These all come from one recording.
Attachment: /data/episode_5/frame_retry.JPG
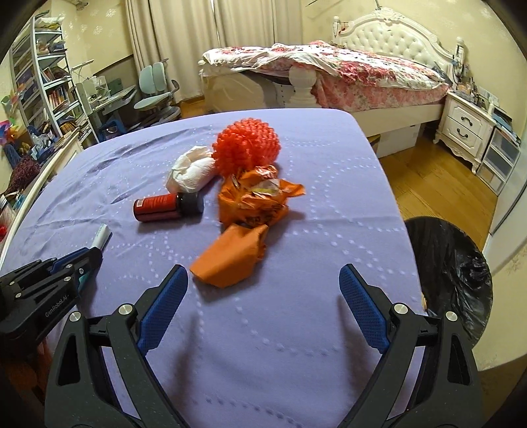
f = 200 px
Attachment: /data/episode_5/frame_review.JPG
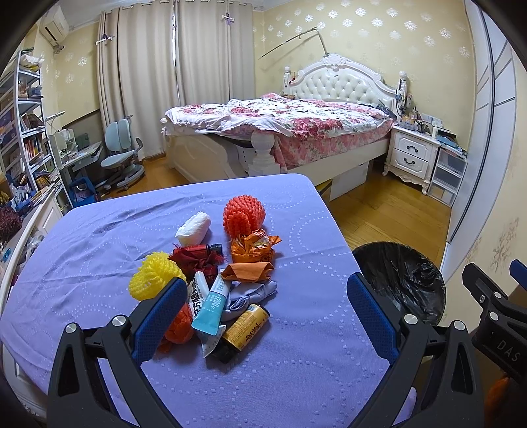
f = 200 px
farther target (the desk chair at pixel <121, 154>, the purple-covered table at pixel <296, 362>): The desk chair.
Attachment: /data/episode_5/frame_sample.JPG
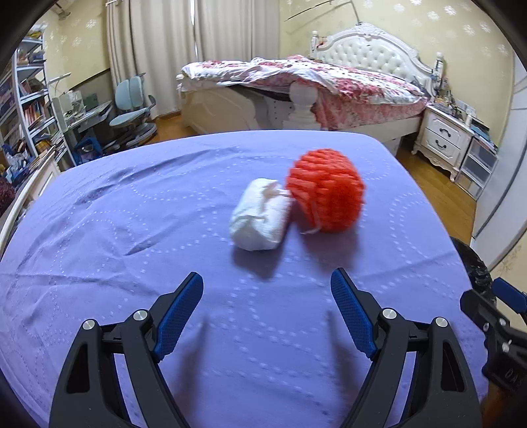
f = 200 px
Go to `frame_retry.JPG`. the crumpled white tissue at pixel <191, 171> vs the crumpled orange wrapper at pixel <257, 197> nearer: The crumpled orange wrapper.
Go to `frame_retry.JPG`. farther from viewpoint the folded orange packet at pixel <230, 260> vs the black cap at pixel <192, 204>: The black cap.
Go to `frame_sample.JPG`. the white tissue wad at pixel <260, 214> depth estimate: 5.4 inches.
